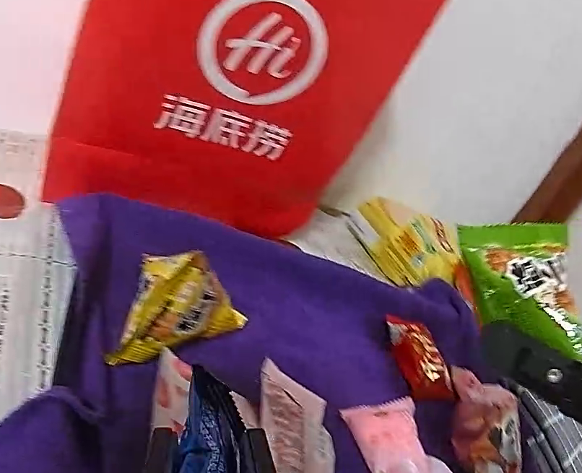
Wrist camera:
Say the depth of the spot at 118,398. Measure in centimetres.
18.3 cm

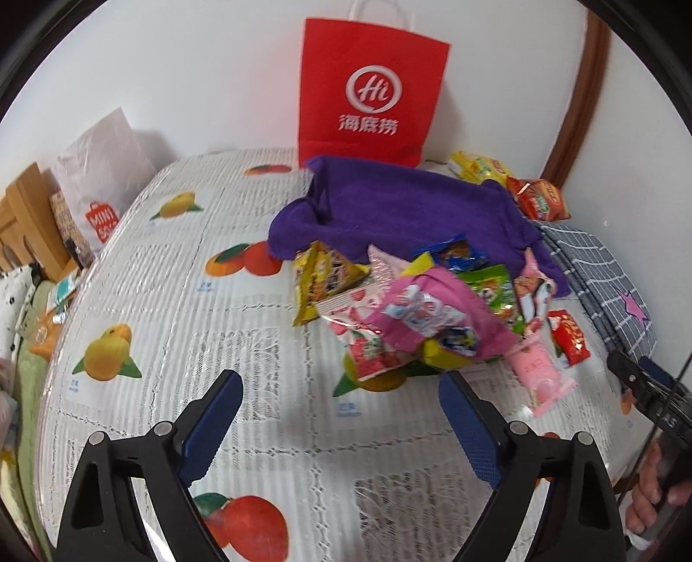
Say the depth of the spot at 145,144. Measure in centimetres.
38.7 cm

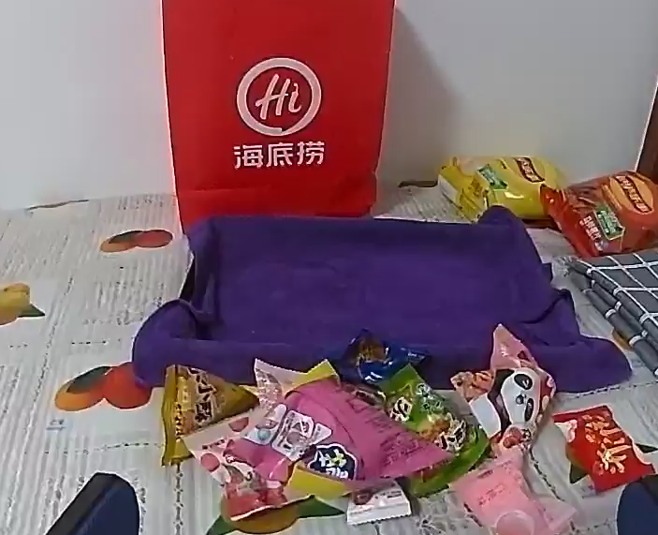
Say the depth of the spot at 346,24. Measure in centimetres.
52.8 cm

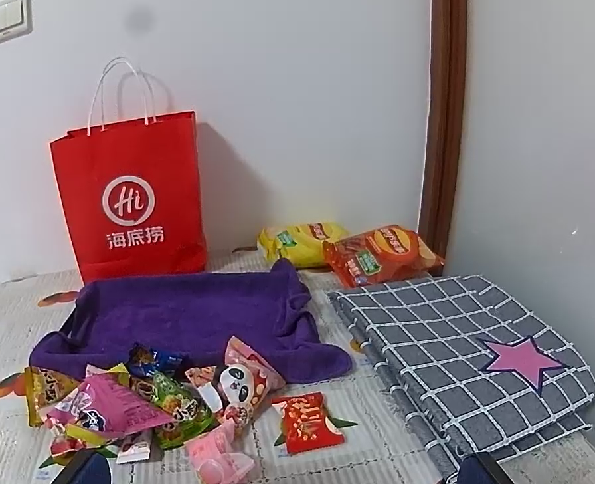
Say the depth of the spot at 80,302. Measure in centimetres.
54.1 cm

